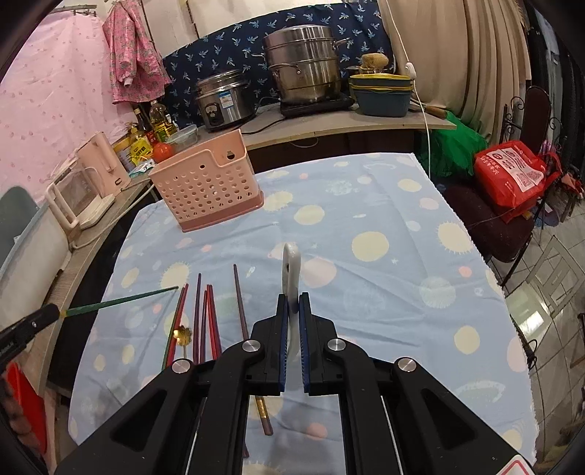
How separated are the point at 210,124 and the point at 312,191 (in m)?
0.72

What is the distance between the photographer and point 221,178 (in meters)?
0.37

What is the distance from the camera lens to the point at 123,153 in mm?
752

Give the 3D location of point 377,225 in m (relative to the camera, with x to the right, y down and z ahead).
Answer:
(0.126, -0.030, 0.325)

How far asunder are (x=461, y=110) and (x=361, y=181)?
1.07 metres

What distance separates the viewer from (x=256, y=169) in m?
0.78

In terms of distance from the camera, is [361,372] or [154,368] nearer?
[361,372]

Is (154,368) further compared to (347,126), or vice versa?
(347,126)

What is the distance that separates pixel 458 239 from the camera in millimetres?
272

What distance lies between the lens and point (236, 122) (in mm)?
864

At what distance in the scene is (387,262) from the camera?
276mm

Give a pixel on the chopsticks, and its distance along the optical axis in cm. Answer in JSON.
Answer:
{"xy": [212, 322], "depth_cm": 26.7}

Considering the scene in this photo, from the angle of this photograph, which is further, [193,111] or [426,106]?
[193,111]

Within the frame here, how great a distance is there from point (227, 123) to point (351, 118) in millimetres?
521

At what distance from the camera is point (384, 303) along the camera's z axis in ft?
0.78

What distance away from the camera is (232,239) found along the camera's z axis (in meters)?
0.38

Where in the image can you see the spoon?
(291, 270)

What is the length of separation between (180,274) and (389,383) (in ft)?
1.20

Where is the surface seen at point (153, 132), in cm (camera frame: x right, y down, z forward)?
(-70.7, -57.1, 87.4)
